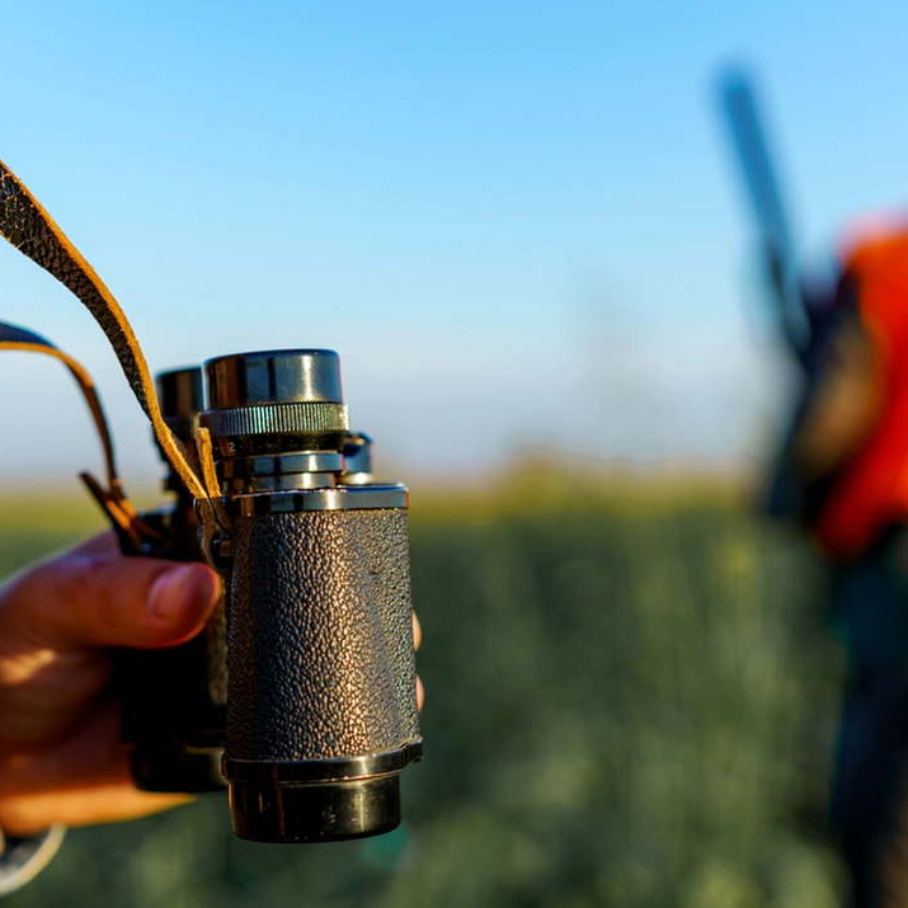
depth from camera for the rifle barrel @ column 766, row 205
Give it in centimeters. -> approximately 272.8cm
